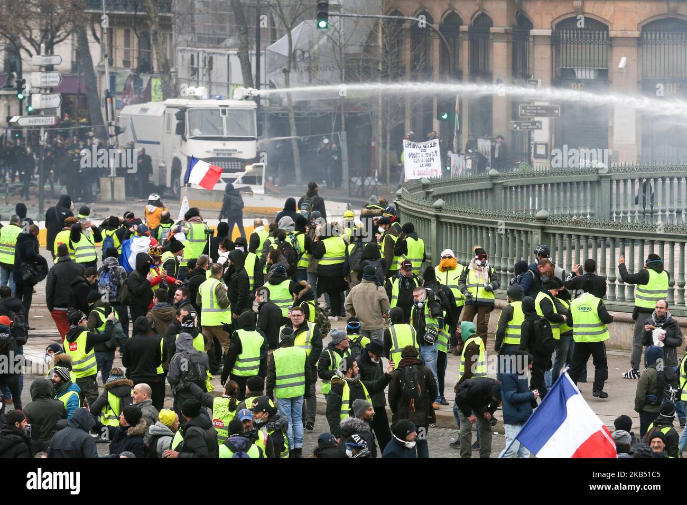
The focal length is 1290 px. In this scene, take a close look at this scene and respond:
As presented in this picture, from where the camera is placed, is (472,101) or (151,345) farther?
(472,101)

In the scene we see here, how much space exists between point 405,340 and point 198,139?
26.3 meters

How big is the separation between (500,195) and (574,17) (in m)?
26.3

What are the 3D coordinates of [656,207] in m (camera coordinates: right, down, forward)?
(5.79, -0.84, 23.89)

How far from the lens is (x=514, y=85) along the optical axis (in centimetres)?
4803

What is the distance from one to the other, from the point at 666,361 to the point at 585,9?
3509 cm

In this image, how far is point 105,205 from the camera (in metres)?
39.1

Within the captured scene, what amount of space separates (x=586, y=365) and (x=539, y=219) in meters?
2.27

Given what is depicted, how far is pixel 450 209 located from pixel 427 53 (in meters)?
31.8

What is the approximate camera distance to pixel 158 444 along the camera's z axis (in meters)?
10.7

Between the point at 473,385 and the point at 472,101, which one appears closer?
the point at 473,385

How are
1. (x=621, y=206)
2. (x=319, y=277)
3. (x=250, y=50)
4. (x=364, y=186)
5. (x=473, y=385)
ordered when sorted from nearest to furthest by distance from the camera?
1. (x=473, y=385)
2. (x=319, y=277)
3. (x=621, y=206)
4. (x=364, y=186)
5. (x=250, y=50)

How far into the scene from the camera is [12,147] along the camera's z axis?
41281mm

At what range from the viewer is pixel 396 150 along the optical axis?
50.3 metres

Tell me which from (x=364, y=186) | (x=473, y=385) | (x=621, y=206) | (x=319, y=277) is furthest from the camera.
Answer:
(x=364, y=186)

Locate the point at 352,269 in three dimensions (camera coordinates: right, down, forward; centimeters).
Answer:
(13, 24, 1800)

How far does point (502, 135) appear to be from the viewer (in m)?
48.1

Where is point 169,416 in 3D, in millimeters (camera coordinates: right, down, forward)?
(-1516, 1429, 11234)

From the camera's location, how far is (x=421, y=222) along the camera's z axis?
19.8 m

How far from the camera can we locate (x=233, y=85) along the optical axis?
53.7 m

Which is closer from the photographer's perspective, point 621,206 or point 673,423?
point 673,423

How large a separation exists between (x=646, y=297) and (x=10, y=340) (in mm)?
7349

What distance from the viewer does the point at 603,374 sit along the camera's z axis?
569 inches
